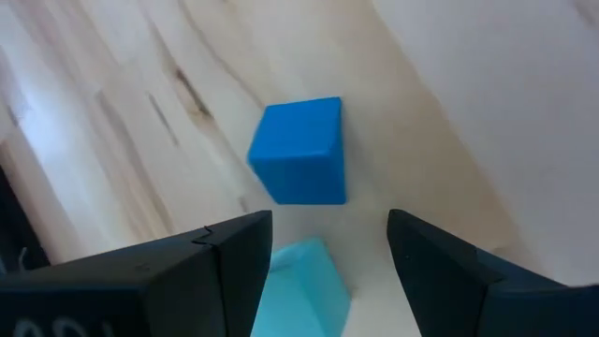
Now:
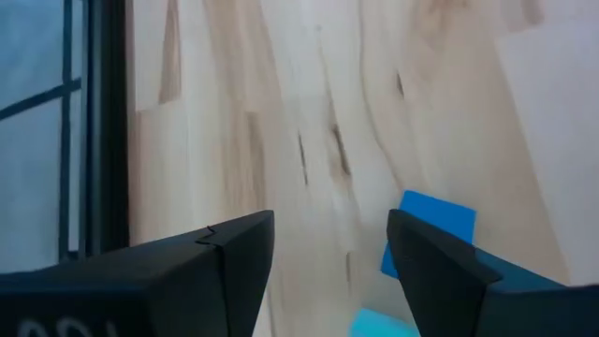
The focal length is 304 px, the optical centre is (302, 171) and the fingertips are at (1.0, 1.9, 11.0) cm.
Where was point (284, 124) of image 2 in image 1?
[131, 90]
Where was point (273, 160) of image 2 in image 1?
[139, 133]
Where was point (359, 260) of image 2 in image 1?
[253, 200]
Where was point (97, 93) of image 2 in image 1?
out of view
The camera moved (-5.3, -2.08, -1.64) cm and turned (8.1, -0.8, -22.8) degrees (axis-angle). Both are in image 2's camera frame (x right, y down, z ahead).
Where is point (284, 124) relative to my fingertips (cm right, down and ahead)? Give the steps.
Same point in image 1: (131, 90)
Lens distortion: small
Corrected for the turn = (131, 90) rotated by (-8.1, 0.8, 22.8) degrees = (178, 78)
Shift in x = 178 - 284 = -106 px
Pixels from centre = 178 - 302 = -124 px
Depth = (focal length · move right - pixels from centre · move ahead) / shift = (304 · (-5.3) - (-124) · (-1.64)) / (-106) = (-1611.2 - 203.36) / (-106) = -1814.56 / (-106) = 17.1 cm
Right of the camera = (x - centre x) · depth / focal length = (284 - 302) · 17.1 / 304 = -1.0 cm
Down from the camera = (y - centre y) · depth / focal length = (124 - 171) · 17.1 / 304 = -2.6 cm
Offset = (right, down, depth) - fingertips = (-1.0, -2.6, 17.1) - (1.0, 1.9, 11.0) = (-2.0, -4.5, 6.1) cm
Between the fingers? no
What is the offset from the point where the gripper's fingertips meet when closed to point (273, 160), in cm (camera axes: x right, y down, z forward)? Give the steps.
Same point in image 1: (139, 133)
Lens distortion: small
Corrected for the turn = (139, 133) rotated by (-8.1, 0.8, 22.8) degrees = (166, 118)
Shift in x = 166 - 273 = -107 px
Pixels from centre = 166 - 302 = -136 px
Depth = (focal length · move right - pixels from centre · move ahead) / shift = (304 · (-5.3) - (-136) · (-1.64)) / (-107) = (-1611.2 - 223.04) / (-107) = -1834.24 / (-107) = 17.1 cm
Right of the camera = (x - centre x) · depth / focal length = (273 - 302) · 17.1 / 304 = -1.6 cm
Down from the camera = (y - centre y) · depth / focal length = (160 - 171) · 17.1 / 304 = -0.6 cm
Offset = (right, down, depth) - fingertips = (-1.6, -0.6, 17.1) - (1.0, 1.9, 11.0) = (-2.6, -2.5, 6.1) cm
Between the fingers? no
